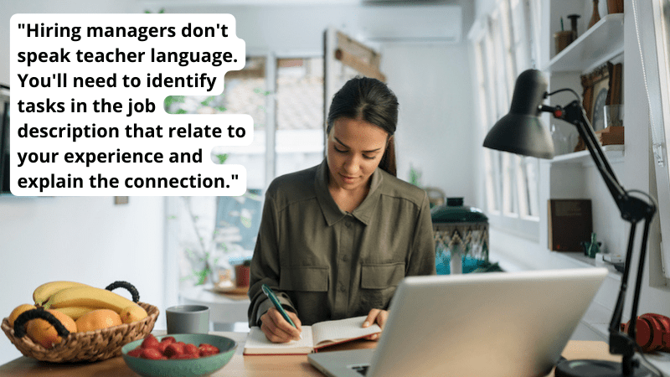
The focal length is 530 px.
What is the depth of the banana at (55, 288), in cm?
111.9
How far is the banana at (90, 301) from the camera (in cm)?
106.5
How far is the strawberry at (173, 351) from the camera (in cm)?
85.5
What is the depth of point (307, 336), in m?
1.094
